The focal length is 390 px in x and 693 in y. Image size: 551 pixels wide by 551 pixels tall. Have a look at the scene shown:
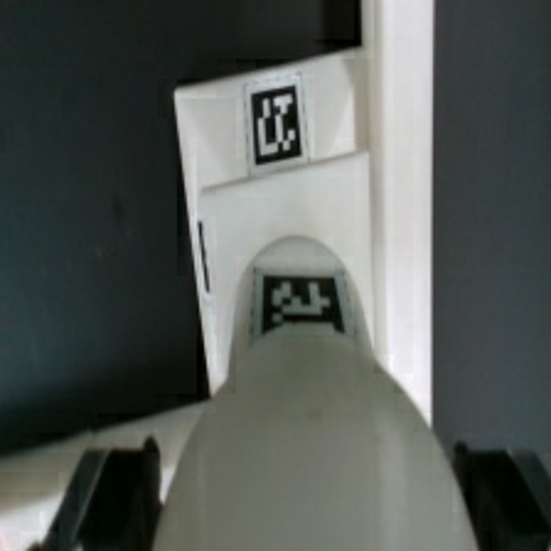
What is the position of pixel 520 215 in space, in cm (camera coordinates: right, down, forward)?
(12.6, -1.6, 20.4)

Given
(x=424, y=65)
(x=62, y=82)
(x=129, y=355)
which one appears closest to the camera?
(x=424, y=65)

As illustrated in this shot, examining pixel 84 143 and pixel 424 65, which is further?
pixel 84 143

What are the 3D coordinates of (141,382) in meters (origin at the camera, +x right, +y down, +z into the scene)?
(-0.073, 0.033, 0.206)

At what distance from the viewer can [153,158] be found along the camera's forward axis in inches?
7.31

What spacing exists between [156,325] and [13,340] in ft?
0.234

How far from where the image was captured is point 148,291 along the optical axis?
0.197 m

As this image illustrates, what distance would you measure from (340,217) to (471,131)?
10.2 cm

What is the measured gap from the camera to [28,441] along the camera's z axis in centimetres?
20.8

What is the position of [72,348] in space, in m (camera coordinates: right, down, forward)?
(-0.106, 0.022, 0.200)

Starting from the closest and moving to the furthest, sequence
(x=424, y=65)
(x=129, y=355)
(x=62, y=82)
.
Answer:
(x=424, y=65), (x=62, y=82), (x=129, y=355)

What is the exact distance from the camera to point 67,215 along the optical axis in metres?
0.188

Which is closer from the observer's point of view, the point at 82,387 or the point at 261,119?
the point at 261,119

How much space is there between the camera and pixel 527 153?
0.198m

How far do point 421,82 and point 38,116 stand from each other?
0.556 feet

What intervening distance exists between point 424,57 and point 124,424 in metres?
0.175

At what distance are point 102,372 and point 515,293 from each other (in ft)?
0.729

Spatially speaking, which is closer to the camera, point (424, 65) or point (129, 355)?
point (424, 65)

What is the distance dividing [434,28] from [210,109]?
4.21 inches

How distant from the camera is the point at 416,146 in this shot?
162 millimetres

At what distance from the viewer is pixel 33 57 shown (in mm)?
174

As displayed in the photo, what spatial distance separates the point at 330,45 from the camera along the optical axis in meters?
0.182

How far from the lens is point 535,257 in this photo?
0.209 m
